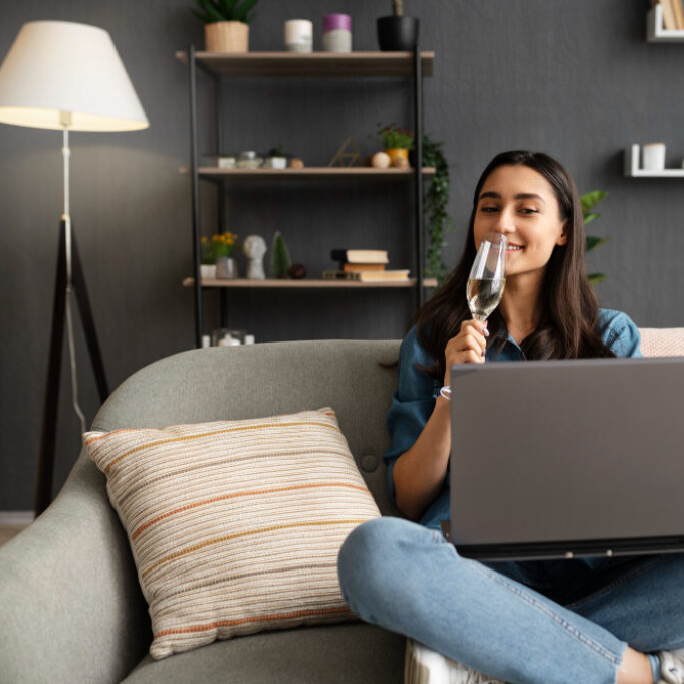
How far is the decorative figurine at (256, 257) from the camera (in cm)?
315.0
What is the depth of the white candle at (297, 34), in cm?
301.0
